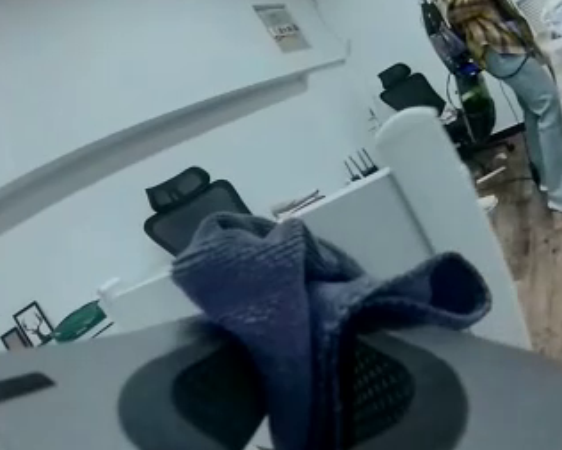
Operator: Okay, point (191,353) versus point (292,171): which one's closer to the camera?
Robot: Closer: point (191,353)
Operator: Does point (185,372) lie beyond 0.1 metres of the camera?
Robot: no
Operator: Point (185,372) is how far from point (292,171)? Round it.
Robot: approx 2.0 metres
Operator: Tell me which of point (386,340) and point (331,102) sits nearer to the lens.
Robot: Point (386,340) is closer to the camera.
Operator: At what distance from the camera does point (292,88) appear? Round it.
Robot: The camera is 2.1 metres from point (292,88).
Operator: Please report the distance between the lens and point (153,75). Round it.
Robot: It's roughly 1.4 metres from the lens.
